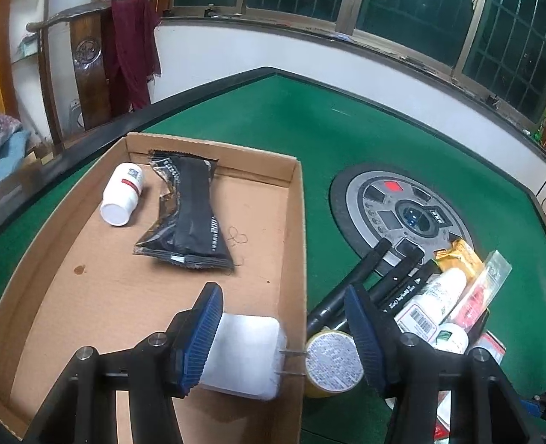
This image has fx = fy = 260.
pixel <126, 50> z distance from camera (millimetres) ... 684
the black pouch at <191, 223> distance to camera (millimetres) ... 184
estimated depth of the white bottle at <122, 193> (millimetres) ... 195
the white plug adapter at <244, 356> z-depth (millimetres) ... 131
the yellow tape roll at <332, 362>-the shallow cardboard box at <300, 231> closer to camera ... yellow tape roll
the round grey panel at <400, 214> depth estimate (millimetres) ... 287
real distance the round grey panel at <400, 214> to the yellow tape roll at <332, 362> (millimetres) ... 216
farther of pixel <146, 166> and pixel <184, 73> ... pixel <184, 73>
